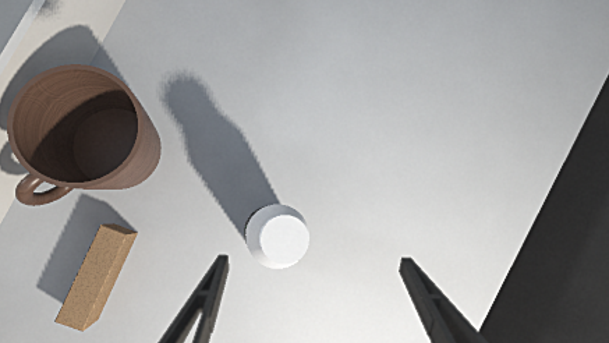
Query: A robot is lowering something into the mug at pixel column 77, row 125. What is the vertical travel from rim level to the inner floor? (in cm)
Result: 7
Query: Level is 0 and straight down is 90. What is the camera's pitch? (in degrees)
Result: 76
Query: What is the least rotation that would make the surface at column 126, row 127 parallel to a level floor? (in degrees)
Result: 0
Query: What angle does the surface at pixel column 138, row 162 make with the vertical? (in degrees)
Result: 2
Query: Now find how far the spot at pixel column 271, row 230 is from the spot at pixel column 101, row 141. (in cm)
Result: 19
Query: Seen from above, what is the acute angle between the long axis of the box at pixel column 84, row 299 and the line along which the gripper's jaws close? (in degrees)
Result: 69
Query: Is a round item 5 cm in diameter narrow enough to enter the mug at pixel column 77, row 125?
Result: yep
